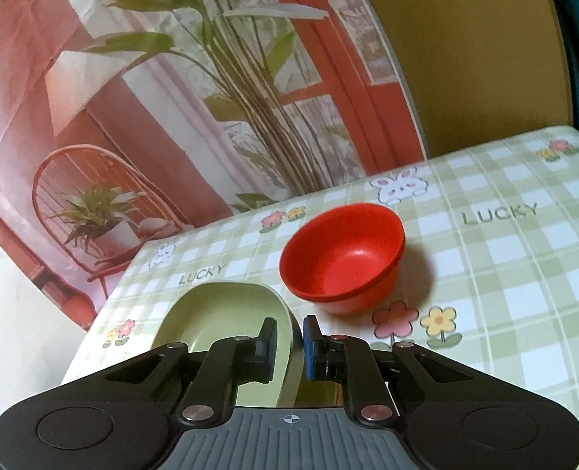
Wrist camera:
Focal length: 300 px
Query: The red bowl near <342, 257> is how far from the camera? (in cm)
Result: 31.5 cm.
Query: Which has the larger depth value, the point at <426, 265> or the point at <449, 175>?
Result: The point at <449, 175>.
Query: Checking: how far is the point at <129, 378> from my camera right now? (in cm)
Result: 6.8 cm.
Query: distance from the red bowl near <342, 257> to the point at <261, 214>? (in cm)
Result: 24.2 cm.
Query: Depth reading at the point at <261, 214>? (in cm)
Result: 52.5 cm.
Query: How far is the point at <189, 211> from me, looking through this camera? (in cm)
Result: 63.8 cm.
